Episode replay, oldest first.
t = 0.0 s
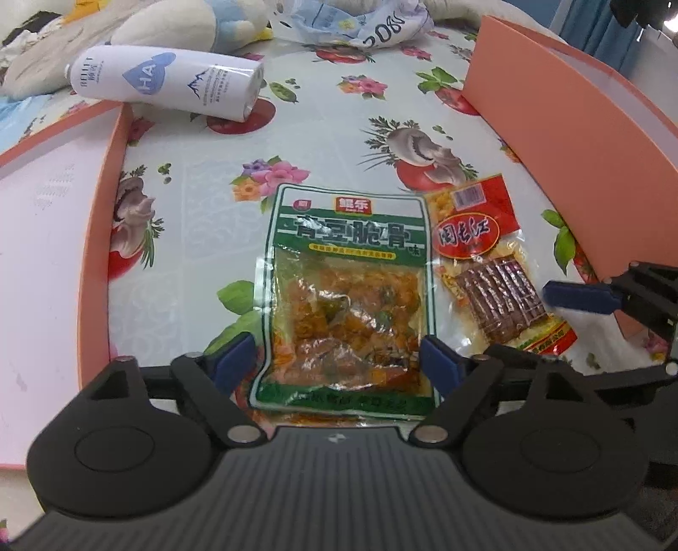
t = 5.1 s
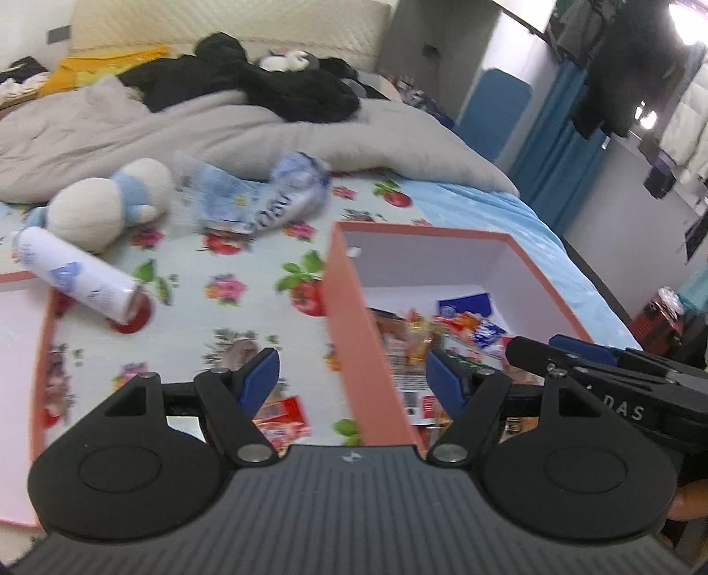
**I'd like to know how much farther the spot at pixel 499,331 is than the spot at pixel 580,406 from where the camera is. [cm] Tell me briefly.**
37.9 centimeters more distance.

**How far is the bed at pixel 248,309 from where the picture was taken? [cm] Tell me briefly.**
Approximately 41.7 centimeters.

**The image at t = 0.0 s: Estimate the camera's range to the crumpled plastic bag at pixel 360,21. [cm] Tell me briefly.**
About 37.9 centimeters from the camera.

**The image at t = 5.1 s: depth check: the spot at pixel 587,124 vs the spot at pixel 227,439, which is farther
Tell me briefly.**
Farther: the spot at pixel 587,124

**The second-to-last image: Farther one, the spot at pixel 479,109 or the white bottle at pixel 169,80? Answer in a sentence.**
That's the spot at pixel 479,109.

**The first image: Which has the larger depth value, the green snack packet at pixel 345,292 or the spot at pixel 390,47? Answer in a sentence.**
It would be the spot at pixel 390,47.

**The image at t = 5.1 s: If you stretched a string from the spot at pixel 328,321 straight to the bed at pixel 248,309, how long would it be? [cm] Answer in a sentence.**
I'd say 10.7 centimeters.

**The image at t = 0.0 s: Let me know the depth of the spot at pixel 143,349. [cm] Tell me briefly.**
About 15.1 centimeters.

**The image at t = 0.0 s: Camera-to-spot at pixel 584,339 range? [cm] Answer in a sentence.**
The camera is 17.2 centimeters from the spot at pixel 584,339.

